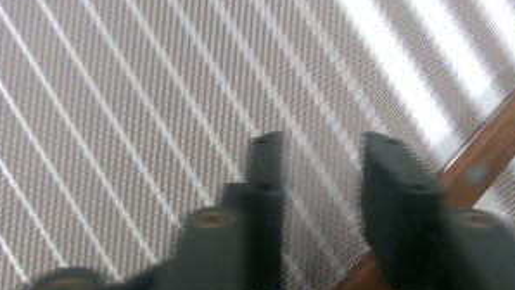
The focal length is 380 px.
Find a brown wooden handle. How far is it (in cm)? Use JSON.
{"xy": [467, 176], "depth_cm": 12.2}
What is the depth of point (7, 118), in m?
0.120
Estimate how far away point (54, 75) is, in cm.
12.2
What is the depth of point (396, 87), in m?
0.131
